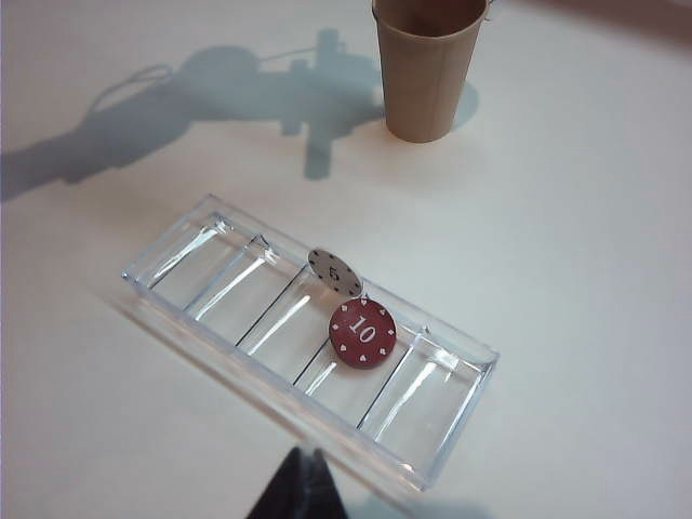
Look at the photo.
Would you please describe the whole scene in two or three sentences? A clear plastic tray with several compartments sits on a pale surface, holding a dark red round chip marked 10 and a whitish one marked 5. A brown cup stands behind it near the top of the view. A shadow that looks like a robot arm falls across the surface on the left, and a dark gripper tip is visible at the bottom edge.
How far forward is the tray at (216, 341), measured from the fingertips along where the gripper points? 15.7cm.
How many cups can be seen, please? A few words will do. One cup
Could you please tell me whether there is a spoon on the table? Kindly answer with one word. No
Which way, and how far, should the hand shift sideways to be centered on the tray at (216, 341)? Left by 7.4cm.
